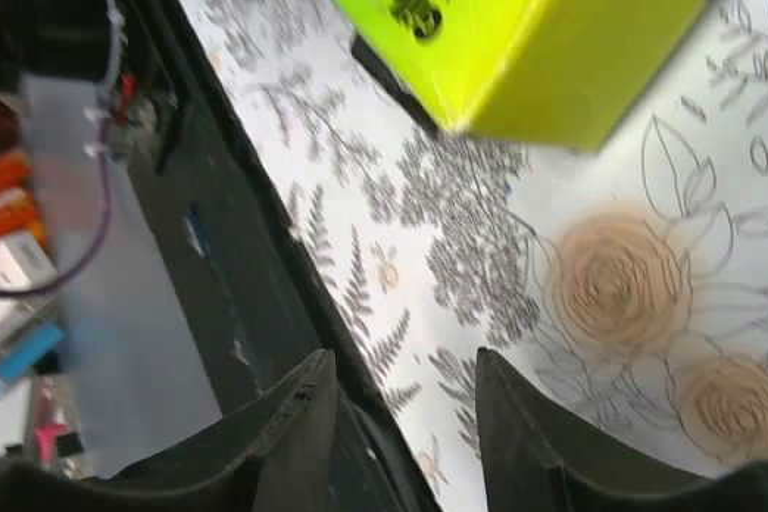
Question: Toward the box at 523,36, does the floral cloth at 680,281 need to move up or down in the image?
Answer: up

Question: Which way should the gripper move sideways to line up with the floral cloth at 680,281, left or right?
Answer: right

Question: If the robot's other arm moved the box at 523,36 into line with this gripper, toward which side of the image would it move it?
Answer: left

